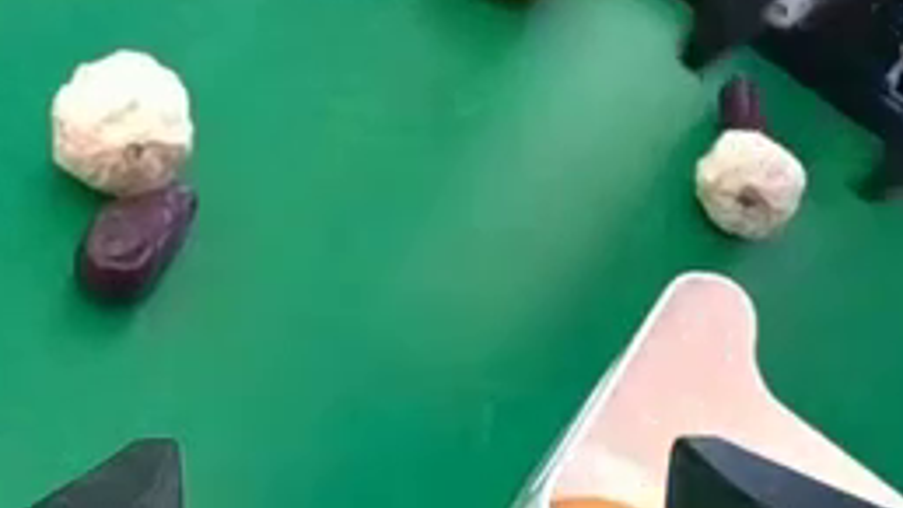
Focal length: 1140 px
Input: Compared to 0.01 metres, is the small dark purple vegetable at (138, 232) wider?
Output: yes
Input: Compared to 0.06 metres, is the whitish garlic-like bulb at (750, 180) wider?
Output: no
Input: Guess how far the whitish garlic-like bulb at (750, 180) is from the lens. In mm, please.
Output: The camera is 482 millimetres from the whitish garlic-like bulb at (750, 180).
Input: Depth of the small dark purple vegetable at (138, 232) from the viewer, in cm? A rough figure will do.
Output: About 35 centimetres from the camera.
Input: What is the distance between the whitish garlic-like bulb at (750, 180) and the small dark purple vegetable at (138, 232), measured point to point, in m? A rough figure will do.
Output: Best guess: 0.28 metres.
